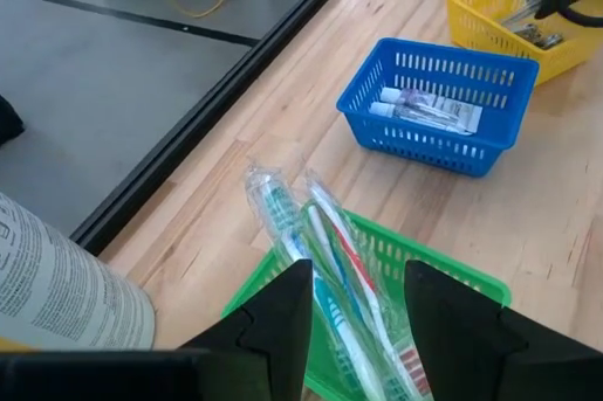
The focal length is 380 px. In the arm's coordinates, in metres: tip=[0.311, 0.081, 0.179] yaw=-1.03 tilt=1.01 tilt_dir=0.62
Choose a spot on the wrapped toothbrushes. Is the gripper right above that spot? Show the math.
Wrapped toothbrushes: at (335, 269)
Where the gripper would land: (376, 395)
Gap right in the picture ≈ -0.020 m
Gap up in the picture ≈ 0.073 m
Picture right, in the arm's axes = (cos(yaw), sin(yaw)) = (cos(-1.03), sin(-1.03)) = (0.515, -0.857)
Picture up, in the arm's axes = (-sin(yaw), cos(yaw)) = (0.857, 0.515)
Move = gap right * picture right + gap up * picture up = -0.020 * (0.515, -0.857) + 0.073 * (0.857, 0.515) = (0.052, 0.055) m
Target = tip + move = (0.311, 0.081) + (0.052, 0.055) = (0.363, 0.136) m
Distance to move = sqrt(0.052^2 + 0.055^2) = 0.076 m
Lined up (within 0.02 m)? 0.076 >= 0.02, so no
